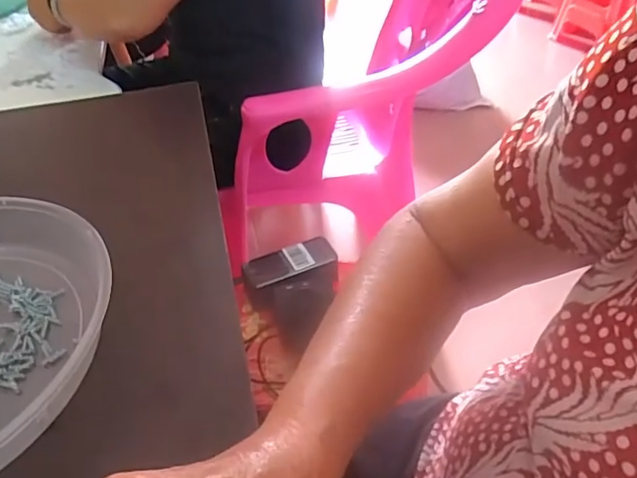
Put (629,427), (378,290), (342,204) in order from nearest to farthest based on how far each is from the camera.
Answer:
(629,427) → (378,290) → (342,204)

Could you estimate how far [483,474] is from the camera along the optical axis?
0.311 meters

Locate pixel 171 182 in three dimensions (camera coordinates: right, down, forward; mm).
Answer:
(-136, -53, 496)

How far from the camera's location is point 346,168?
1.043 meters

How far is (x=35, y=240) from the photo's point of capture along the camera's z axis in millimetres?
407

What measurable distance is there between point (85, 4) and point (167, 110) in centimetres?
47.5

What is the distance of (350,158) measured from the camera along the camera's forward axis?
104.6 centimetres

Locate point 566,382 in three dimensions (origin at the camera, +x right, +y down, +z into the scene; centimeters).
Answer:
(10.7, 6.2, 25.2)

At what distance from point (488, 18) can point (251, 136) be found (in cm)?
38.6

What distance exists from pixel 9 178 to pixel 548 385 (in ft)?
1.606

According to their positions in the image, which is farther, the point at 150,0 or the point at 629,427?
the point at 150,0

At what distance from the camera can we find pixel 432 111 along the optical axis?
1.922 m

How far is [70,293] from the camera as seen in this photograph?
36.8 cm

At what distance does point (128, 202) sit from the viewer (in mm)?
481

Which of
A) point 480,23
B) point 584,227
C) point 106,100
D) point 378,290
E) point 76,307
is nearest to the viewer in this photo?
point 584,227

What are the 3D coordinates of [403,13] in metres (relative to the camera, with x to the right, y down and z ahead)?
(0.168, -0.453, 1.109)

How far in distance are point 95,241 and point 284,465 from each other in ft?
0.725

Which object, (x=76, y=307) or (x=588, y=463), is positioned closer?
(x=588, y=463)

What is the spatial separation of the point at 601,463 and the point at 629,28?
0.562 feet

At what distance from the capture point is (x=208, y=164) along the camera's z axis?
504 millimetres

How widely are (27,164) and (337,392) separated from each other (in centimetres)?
43.0

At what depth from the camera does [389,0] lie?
51.90 inches

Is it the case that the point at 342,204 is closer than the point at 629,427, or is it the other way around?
the point at 629,427
